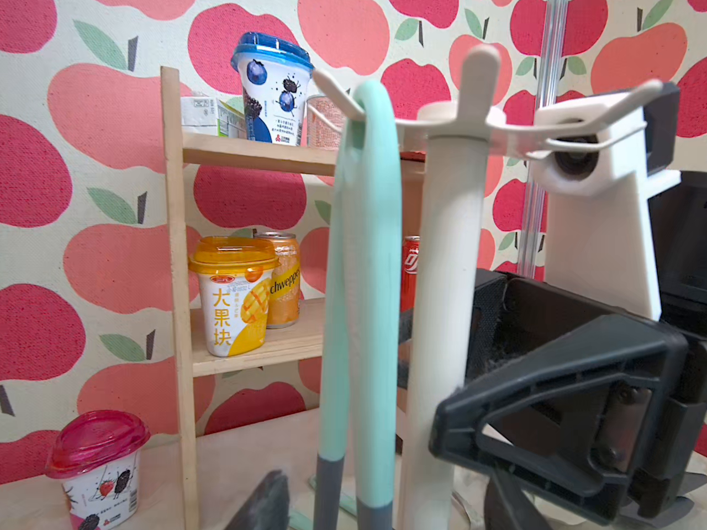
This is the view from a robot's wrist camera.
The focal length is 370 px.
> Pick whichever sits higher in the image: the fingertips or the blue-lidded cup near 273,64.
the blue-lidded cup near 273,64
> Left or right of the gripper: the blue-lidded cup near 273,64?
left
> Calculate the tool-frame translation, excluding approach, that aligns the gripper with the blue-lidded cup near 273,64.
left 13.0 cm, up 10.0 cm
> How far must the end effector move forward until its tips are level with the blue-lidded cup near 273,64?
around 40.9 cm
